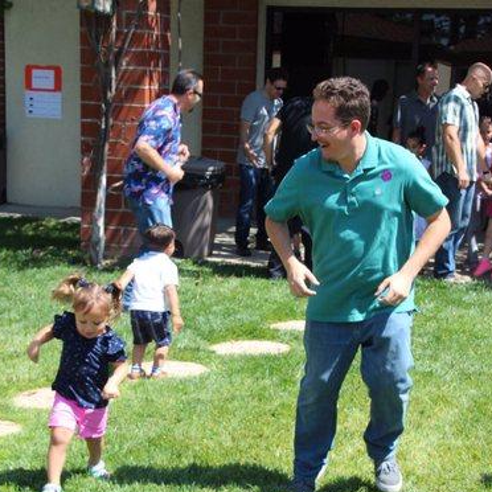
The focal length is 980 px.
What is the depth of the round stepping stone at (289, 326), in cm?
737.3
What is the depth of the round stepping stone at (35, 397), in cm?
556.4
